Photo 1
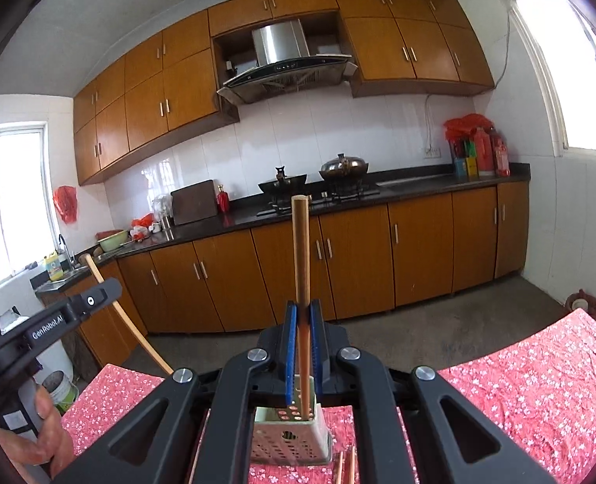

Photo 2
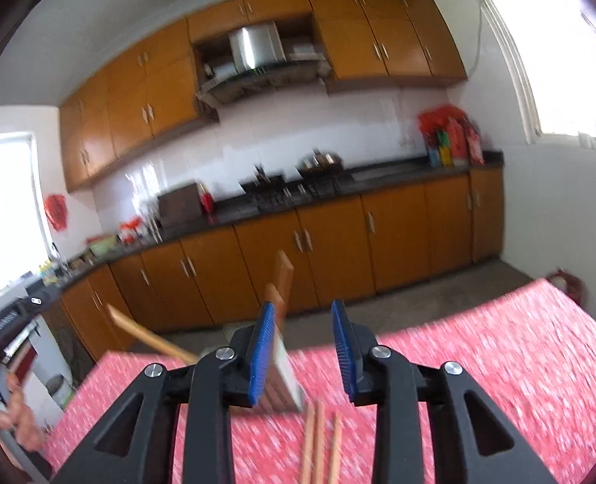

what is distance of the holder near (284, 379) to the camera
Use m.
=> 0.28 m
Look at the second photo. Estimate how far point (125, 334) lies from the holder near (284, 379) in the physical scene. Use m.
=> 1.91 m
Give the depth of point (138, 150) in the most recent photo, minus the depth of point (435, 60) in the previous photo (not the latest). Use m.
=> 0.41 m
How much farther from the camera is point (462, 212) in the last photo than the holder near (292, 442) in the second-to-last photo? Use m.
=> 1.17 m
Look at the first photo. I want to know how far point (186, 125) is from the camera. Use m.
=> 1.39 m
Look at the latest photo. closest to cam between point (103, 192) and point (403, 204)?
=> point (403, 204)
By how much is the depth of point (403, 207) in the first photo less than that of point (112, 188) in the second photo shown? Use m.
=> 0.65 m
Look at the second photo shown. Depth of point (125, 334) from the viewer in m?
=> 1.48 m
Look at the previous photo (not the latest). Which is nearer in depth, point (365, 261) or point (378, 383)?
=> point (378, 383)
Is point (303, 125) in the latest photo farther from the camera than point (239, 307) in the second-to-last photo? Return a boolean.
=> true
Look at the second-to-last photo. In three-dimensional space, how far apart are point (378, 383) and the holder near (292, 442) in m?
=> 0.22 m
